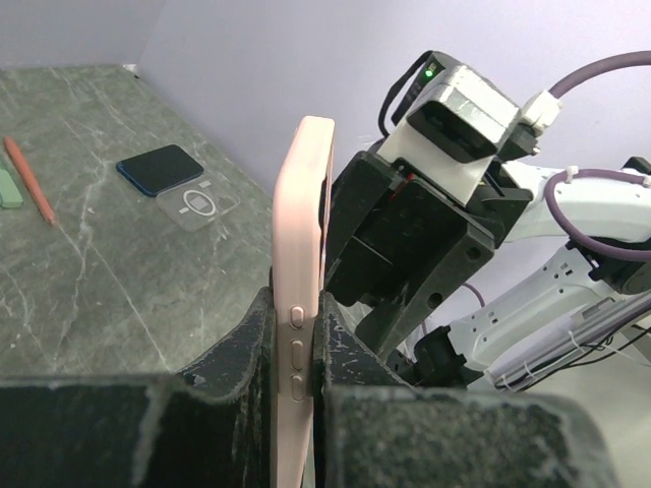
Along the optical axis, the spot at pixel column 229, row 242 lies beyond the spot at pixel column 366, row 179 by 18.0 in.
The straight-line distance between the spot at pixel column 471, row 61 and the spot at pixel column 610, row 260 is 16.1 in.
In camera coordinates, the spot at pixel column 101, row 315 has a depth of 18.1 in.
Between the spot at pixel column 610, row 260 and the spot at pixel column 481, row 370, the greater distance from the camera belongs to the spot at pixel column 481, row 370.
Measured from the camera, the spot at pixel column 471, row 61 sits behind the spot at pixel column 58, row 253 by 9.7 in.
